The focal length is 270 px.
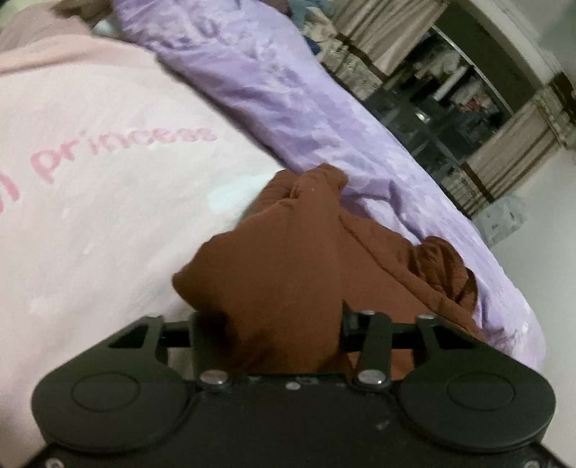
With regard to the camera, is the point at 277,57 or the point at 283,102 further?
the point at 277,57

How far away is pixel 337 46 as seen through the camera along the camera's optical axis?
1786 millimetres

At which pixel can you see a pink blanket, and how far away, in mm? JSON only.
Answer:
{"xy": [108, 180], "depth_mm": 185}

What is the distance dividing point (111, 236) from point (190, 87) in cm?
31.5

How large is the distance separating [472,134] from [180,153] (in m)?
3.346

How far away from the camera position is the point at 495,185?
2020mm

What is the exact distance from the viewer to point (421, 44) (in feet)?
7.080

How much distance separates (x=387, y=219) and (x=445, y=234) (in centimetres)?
25.2

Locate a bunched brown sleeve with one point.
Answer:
[288, 259]

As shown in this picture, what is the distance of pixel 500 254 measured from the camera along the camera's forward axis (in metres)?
1.911

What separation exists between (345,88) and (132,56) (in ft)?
6.611

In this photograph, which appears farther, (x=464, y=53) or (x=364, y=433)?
(x=464, y=53)

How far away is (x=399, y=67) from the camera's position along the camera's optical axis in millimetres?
2491

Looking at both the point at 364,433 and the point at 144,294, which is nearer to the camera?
the point at 364,433

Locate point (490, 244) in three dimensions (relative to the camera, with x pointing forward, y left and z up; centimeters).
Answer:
(205.8, -185.9, -10.0)

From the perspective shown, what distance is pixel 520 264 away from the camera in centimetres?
161.5

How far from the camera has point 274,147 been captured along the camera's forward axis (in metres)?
0.362

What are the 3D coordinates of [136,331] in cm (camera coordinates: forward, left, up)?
(8.0, 5.7, -3.5)

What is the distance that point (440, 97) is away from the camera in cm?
236.0
